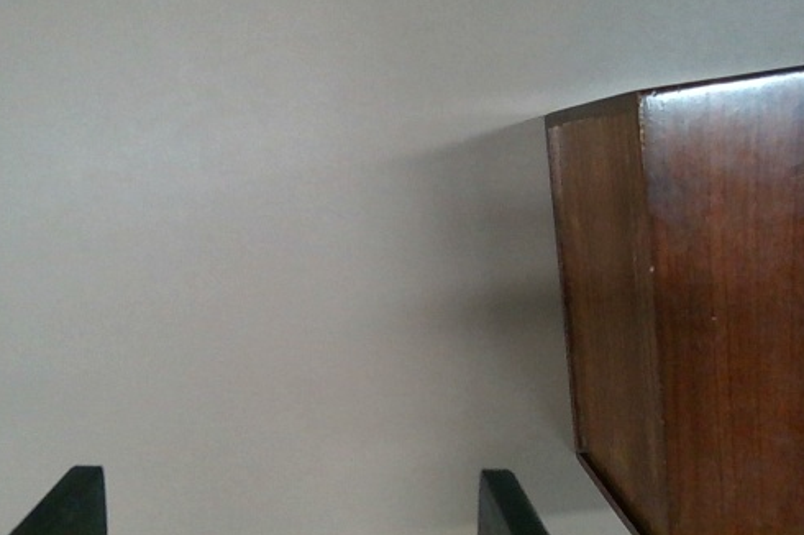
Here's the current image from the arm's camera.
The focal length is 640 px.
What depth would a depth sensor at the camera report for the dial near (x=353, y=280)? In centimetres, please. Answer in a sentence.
I can't find the dial in this picture.
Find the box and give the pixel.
(x=706, y=340)
